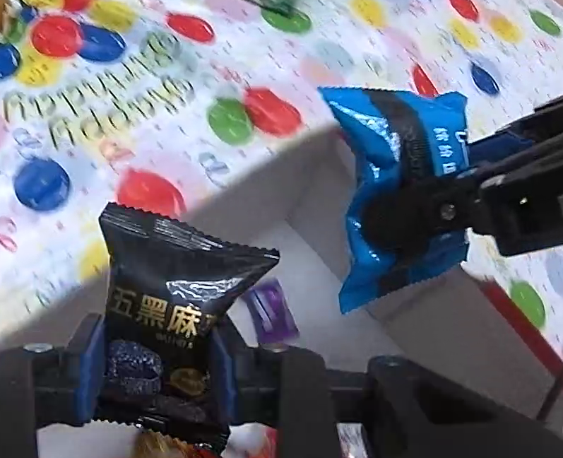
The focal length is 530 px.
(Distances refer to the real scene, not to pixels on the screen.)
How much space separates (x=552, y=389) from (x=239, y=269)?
21.9 cm

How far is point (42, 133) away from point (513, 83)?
504 mm

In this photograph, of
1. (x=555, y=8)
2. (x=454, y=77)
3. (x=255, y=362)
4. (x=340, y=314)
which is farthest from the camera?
(x=555, y=8)

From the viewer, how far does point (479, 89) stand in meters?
0.530

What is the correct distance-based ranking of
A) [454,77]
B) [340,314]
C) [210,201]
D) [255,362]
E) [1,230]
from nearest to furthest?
1. [255,362]
2. [210,201]
3. [1,230]
4. [340,314]
5. [454,77]

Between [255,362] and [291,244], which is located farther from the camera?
[291,244]

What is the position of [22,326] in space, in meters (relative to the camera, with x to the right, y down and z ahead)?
(-0.096, 0.038, 0.179)

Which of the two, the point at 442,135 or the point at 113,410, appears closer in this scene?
the point at 113,410

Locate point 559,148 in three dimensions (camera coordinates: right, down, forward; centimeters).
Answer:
(7.3, -1.9, 12.1)

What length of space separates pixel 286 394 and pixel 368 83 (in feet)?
1.384

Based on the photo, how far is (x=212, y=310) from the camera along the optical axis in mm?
141

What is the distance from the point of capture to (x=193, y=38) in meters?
0.427

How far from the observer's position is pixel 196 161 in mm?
370

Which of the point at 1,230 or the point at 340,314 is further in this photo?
the point at 340,314

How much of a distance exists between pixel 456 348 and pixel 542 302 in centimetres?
16.4

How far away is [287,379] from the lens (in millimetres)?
96

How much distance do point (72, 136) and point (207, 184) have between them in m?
0.102

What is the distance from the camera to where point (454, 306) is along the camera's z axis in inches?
11.69

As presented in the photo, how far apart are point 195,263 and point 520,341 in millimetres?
209

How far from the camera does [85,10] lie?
0.403 meters

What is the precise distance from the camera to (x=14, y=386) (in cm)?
8.0

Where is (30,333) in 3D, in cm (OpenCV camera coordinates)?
(-9.5, 4.2, 18.3)

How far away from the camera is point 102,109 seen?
36.4cm
